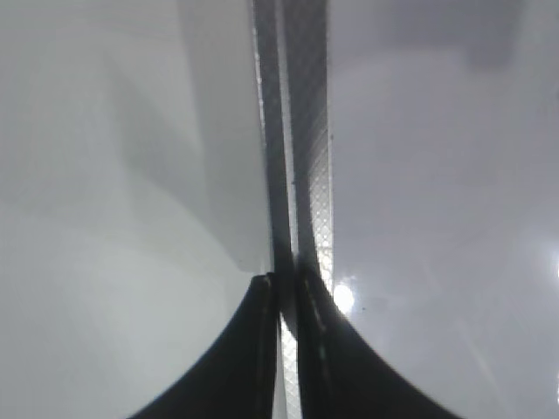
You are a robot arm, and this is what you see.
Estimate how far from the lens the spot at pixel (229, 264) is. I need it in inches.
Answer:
Close to 5.5 in.
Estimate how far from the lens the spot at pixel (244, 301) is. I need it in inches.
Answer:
Close to 3.9 in.
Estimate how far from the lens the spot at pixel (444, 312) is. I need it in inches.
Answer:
Close to 6.0 in.
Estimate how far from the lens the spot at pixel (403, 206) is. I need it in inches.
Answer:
Close to 5.3 in.
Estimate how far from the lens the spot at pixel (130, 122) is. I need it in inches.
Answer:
Close to 4.6 in.
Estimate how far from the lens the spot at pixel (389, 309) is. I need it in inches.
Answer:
Close to 6.1 in.
